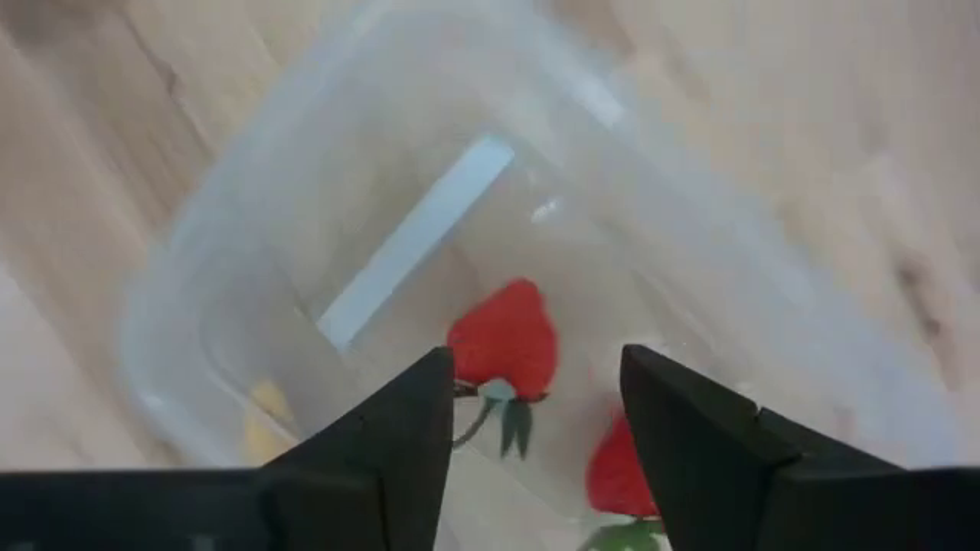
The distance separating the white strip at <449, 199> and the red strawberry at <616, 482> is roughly 3.9 inches.
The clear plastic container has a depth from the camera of 6.1 inches.
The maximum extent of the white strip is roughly 3.3 inches.
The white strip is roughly 0.5 inches across.
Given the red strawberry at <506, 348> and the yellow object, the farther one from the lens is the yellow object.
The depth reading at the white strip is 6.1 inches.
